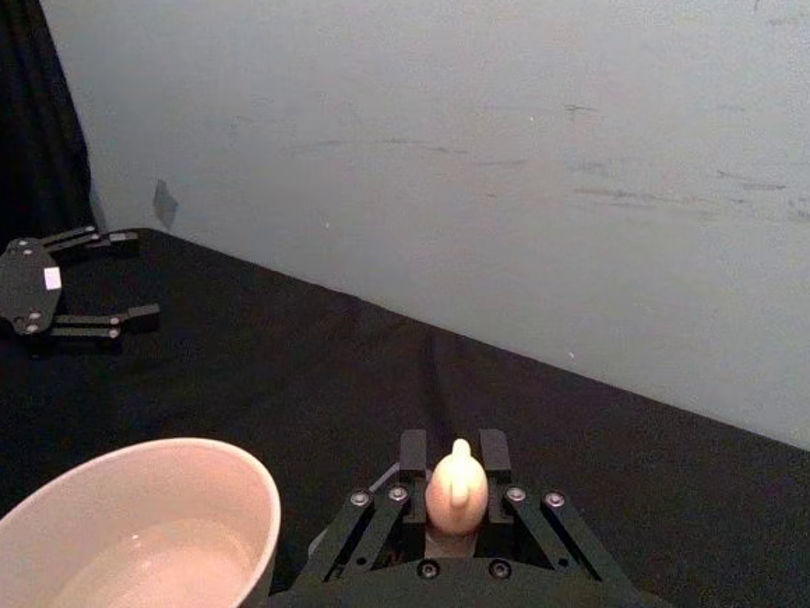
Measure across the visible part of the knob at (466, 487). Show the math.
Real size ≈ 1.5 cm
Endpoints: (428, 487), (488, 487)
Size in pixels = 488 - 428 = 60 px
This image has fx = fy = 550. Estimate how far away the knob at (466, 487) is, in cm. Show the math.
Distance = focal length × real size / size in pixels = 550 × 1.5 / 60 = 13.8 cm
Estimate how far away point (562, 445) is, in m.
0.391
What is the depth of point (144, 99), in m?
0.737
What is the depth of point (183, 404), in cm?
44.4
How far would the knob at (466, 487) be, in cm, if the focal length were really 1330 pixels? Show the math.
Distance = focal length × real size / size in pixels = 1330 × 1.5 / 60 = 33.2 cm
